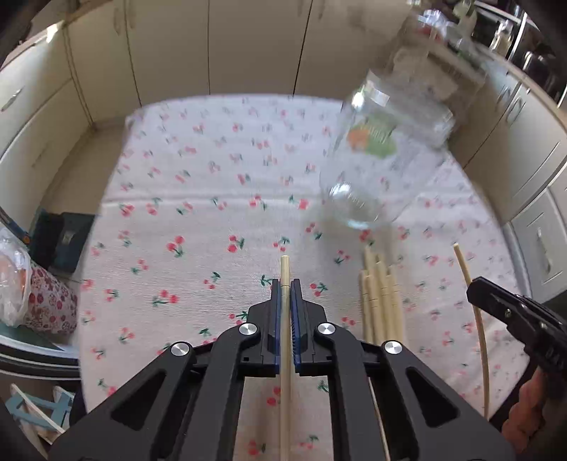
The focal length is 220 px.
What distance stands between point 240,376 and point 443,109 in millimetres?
192

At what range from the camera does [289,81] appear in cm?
76.8

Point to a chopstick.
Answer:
(284,340)

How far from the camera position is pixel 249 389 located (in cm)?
11.2

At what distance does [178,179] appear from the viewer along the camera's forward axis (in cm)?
18.6

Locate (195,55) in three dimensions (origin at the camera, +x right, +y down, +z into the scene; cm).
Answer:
(-34.7, -70.6, 61.4)

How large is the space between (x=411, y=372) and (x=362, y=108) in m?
0.134

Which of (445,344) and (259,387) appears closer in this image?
(259,387)

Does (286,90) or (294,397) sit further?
(286,90)

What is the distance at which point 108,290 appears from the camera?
12.5cm

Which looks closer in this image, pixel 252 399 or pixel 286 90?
pixel 252 399

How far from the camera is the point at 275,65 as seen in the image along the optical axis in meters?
0.696

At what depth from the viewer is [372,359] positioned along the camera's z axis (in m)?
0.065

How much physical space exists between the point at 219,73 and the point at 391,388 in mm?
1011

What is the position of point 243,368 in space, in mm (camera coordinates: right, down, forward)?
(-13, 48, 65)

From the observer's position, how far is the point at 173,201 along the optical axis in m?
0.173

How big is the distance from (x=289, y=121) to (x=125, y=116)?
108.0 cm

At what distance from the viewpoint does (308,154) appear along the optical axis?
0.749 ft

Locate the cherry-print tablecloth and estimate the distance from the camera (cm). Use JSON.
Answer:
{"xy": [184, 220], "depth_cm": 16.7}
